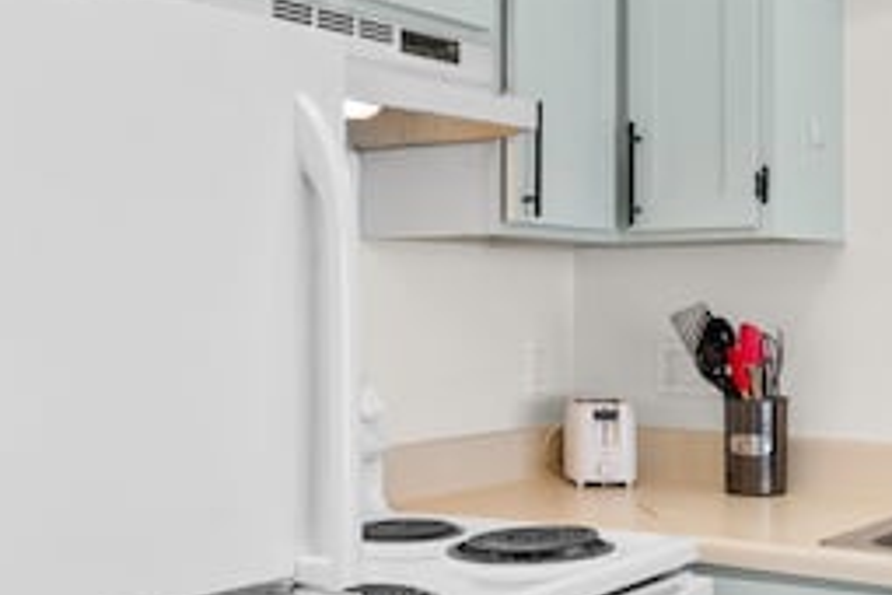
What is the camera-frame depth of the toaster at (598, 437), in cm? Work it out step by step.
Opposite edges: (598, 398), (598, 487)
Real size across the line of sight ≈ 17.3 cm
Apparent size = 487 - 398 = 89 px
Focal length ≈ 1440 px
Depth = focal length * real size / apparent size = 1440 * 17.3 / 89 = 279.9 cm
